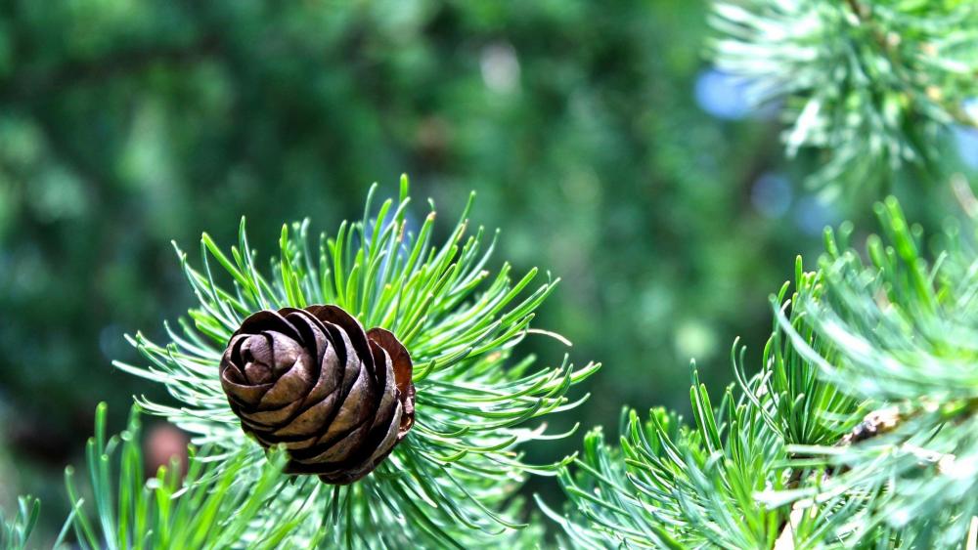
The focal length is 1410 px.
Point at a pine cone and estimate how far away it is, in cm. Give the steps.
Position in the image: (320, 390)
Edges: (230, 341), (404, 435)
Size in pixels = √((404 - 230)² + (435 - 341)²) = 198 px
Actual size ≈ 2.9 cm
Depth = focal length × actual size / size in pixels = 1410 × 2.9 / 198 = 20.7 cm
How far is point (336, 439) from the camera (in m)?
0.206
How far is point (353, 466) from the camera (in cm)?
20.9
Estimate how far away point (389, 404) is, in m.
0.209
